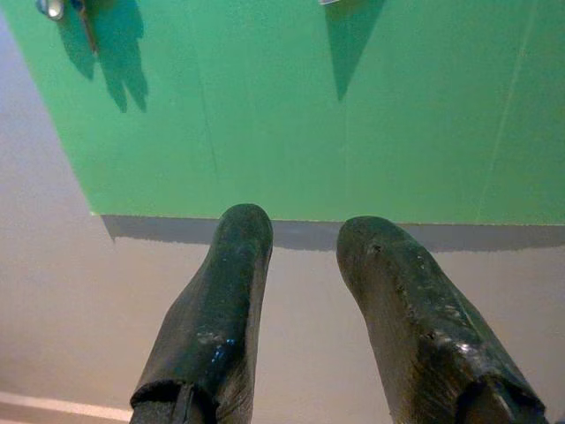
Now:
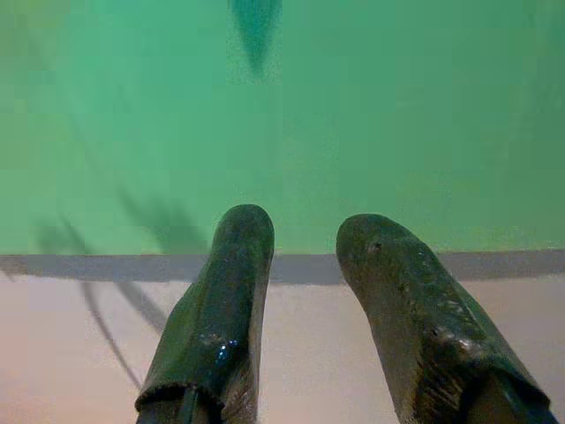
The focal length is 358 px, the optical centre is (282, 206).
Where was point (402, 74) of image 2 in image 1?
[434, 99]
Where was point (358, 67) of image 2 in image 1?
[406, 93]
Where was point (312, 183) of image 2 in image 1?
[366, 171]
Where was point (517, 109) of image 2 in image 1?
[509, 124]
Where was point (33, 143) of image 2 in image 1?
[167, 137]
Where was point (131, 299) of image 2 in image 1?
hidden
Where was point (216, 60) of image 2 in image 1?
[312, 85]
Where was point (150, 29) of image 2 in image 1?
[271, 63]
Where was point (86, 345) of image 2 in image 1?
[154, 310]
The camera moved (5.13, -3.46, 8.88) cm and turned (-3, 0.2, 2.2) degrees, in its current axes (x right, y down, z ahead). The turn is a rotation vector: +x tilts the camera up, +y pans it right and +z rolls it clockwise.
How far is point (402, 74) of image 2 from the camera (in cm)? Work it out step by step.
Match in image 1: (434, 99)
Lens distortion: small
With the camera's turn undone = (434, 99) rotated by (3, -0.2, -2.2) degrees = (431, 73)
Disparity in x = 431 - 402 = 29 px
Pixels from centre = 431 - 282 = 149 px
Depth = (focal length * move right - pixels from centre * move ahead) / disparity = (358 * 5.13 - 149 * 8.88) / 29 = (1836.54 - 1323.12) / 29 = 513.42 / 29 = 17.7 cm
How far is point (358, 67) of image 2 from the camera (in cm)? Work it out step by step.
Match in image 1: (406, 93)
Lens distortion: small
With the camera's turn undone = (406, 93) rotated by (3, -0.2, -2.2) degrees = (402, 67)
Disparity in x = 402 - 358 = 44 px
Pixels from centre = 402 - 282 = 120 px
Depth = (focal length * move right - pixels from centre * move ahead) / disparity = (358 * 5.13 - 120 * 8.88) / 44 = (1836.54 - 1065.6) / 44 = 770.94 / 44 = 17.5 cm
